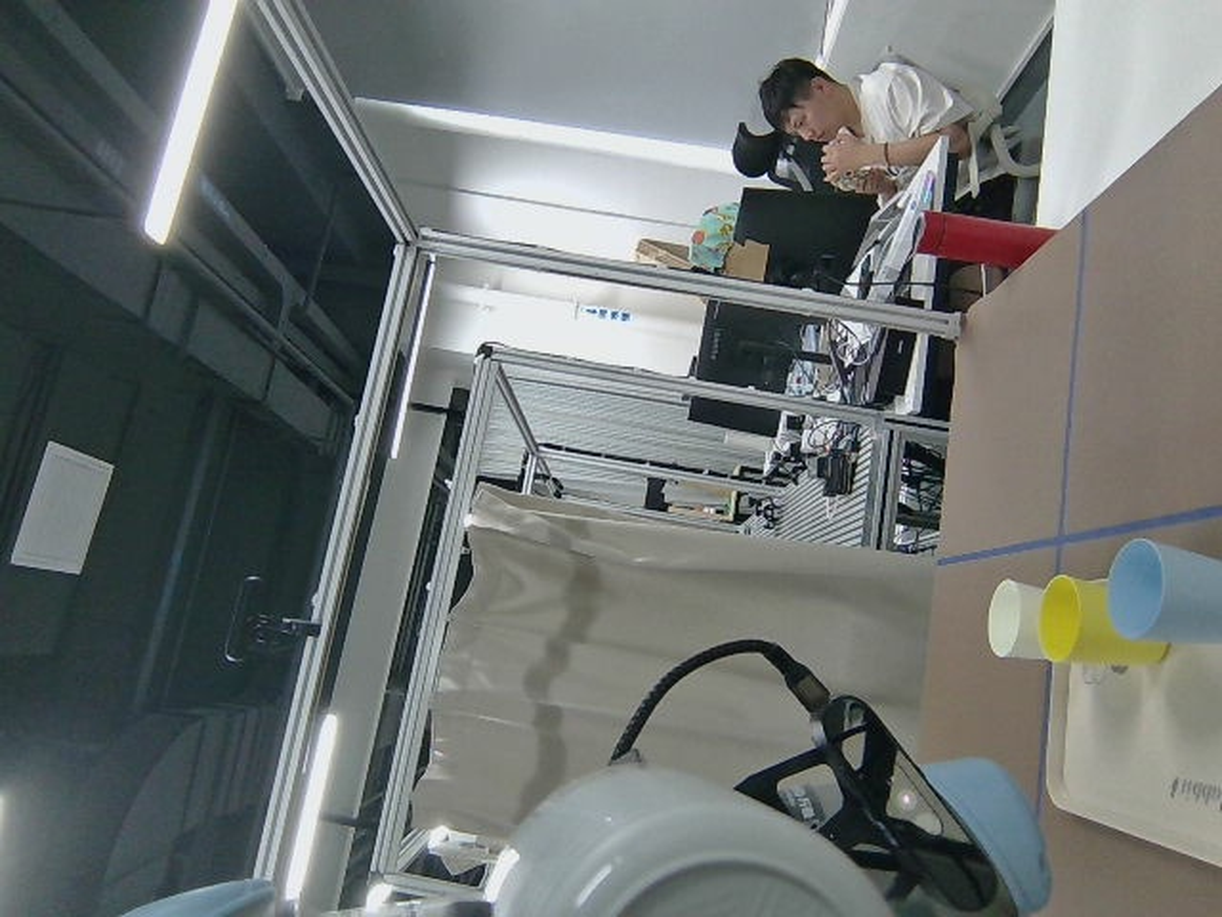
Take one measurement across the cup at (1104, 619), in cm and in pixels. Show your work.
Real span ≈ 6.9 cm
Endpoints: (1102, 664), (1106, 582)
Apparent span = √((1106 − 1102)² + (664 − 582)²) = 82 px
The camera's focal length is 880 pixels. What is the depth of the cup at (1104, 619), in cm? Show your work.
Depth = focal length × real span / apparent span = 880 × 6.9 / 82 = 74.0 cm
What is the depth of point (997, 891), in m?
0.362
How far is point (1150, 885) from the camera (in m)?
0.719
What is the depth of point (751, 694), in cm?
190.9
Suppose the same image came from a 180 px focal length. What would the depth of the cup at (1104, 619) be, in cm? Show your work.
Depth = focal length × real span / apparent span = 180 × 6.9 / 82 = 15.1 cm
